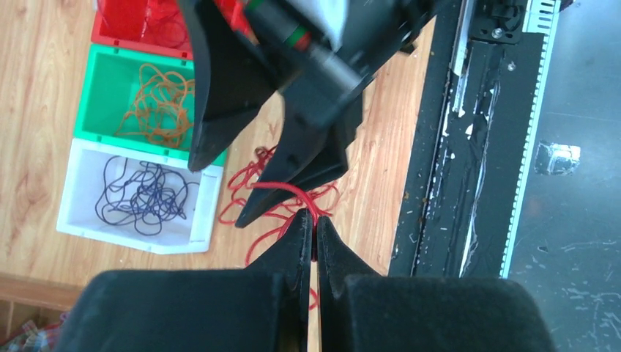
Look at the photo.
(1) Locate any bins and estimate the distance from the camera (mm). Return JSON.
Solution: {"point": [98, 88], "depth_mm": 406}
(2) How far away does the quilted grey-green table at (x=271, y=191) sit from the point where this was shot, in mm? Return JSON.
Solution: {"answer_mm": null}
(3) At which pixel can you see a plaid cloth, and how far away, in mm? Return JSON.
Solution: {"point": null, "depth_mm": null}
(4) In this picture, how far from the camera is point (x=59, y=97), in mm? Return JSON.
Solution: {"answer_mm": 476}
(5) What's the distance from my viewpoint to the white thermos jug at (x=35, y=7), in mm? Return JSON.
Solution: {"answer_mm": null}
